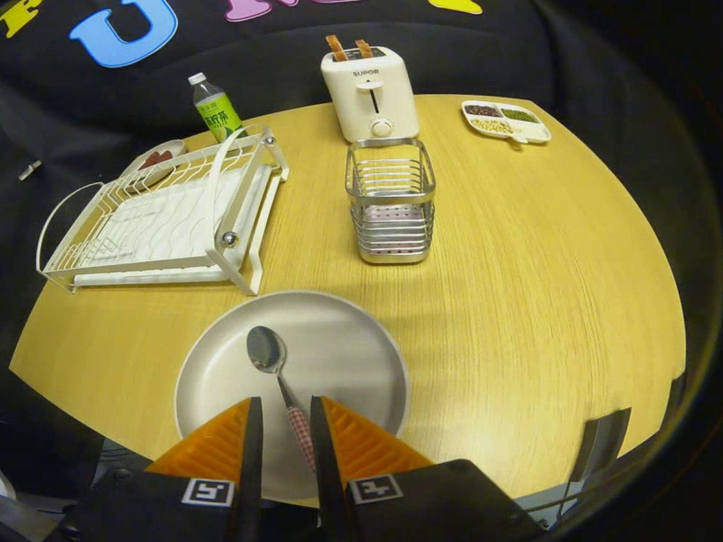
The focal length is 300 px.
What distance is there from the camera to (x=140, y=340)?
310mm

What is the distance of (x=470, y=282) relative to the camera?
0.986 feet

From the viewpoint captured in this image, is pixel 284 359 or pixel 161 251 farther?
pixel 161 251

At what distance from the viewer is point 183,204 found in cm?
44.8

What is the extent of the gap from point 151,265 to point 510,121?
0.632 meters

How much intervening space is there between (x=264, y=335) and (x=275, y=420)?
95 mm

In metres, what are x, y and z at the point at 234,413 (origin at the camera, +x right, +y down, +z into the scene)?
(-0.053, 0.074, 0.112)

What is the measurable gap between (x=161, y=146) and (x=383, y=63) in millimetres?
647

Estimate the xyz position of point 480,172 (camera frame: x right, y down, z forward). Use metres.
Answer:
(0.182, -0.161, 0.398)

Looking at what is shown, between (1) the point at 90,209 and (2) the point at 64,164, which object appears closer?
(1) the point at 90,209

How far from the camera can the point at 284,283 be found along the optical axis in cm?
33.3

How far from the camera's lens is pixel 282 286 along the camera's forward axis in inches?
13.02

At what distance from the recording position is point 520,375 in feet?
0.771

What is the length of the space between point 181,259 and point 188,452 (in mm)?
239

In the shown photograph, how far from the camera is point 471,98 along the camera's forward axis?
56.9cm

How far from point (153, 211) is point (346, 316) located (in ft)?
1.487

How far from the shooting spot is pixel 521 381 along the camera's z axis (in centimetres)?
23.2

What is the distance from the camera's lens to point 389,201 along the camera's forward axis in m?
0.241

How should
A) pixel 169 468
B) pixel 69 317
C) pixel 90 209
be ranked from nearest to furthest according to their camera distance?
pixel 169 468 → pixel 69 317 → pixel 90 209

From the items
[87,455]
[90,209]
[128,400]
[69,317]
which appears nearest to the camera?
[128,400]

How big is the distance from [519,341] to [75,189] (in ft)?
4.324

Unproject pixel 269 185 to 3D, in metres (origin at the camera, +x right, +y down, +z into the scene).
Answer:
(-0.134, -0.151, 0.427)

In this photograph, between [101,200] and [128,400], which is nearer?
[128,400]
